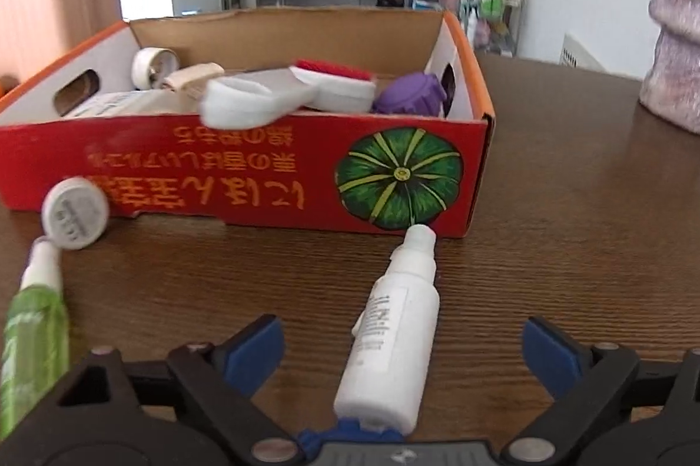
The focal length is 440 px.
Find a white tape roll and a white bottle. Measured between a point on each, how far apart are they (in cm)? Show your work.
White tape roll: at (153, 65), depth ~ 34.1 cm
White bottle: at (385, 370), depth ~ 14.0 cm
Gap across the image ~ 29.8 cm
Depth gap = 34.1 - 14.0 = 20.1 cm
Straight-line distance = sqrt(gap across the image**2 + depth gap**2) = sqrt(29.8**2 + 20.1**2) = 35.9 cm
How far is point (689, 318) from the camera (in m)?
0.195
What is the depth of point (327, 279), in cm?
20.6
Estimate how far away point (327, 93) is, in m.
0.235
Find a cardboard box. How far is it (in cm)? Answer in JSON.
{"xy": [310, 169], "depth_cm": 20.2}
